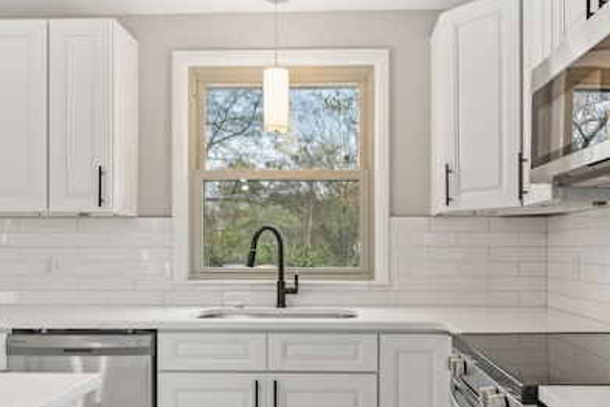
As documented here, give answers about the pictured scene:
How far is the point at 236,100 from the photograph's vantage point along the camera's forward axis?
357 cm

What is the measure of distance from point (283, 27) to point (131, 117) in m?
0.88

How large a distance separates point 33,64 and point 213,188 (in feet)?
3.32

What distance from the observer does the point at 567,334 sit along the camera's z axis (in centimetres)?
221

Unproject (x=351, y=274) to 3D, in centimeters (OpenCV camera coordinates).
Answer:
(24, 36, 343)

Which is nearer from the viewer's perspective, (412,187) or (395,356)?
(395,356)

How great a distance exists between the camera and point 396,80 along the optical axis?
3.39 metres

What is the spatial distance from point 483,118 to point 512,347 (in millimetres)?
1179

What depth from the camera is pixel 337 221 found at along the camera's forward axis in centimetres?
348

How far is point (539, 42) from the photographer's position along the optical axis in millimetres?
2481

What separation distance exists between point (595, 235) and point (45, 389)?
7.14ft

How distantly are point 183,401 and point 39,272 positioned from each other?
3.96 ft

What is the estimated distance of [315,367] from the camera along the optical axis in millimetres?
2671

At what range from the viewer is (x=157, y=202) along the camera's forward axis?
11.3 feet

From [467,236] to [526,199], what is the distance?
2.51 feet

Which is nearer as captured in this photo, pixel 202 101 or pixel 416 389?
pixel 416 389

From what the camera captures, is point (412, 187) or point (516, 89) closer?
point (516, 89)

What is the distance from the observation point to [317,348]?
2677mm

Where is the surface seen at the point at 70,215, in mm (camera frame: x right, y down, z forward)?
(-1118, 59, 3247)

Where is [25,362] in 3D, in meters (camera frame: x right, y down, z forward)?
(-1.14, 0.65, 2.74)

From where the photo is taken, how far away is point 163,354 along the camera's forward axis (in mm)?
2712
